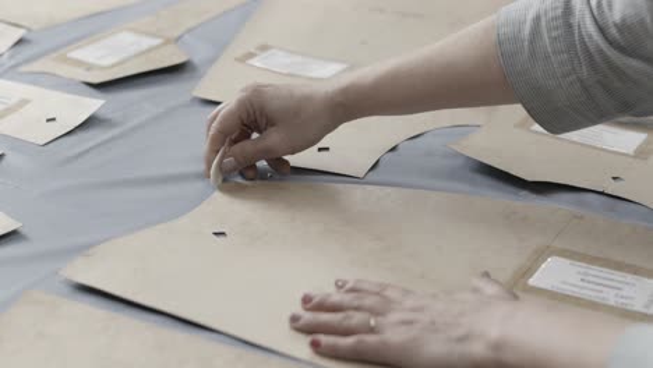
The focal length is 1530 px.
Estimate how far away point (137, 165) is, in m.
1.352
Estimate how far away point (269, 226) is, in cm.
123.5
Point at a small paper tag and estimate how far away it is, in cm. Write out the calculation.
Pixel: (604, 138)
Edge pixels: (532, 128), (643, 141)
Size in pixels = sqrt((643 - 532)^2 + (141 - 128)^2) = 112 px
Physical size: about 10.0 cm
Distance = focal length * physical size / size in pixels = 1530 * 10.0 / 112 = 136.6 cm
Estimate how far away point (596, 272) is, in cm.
116.9
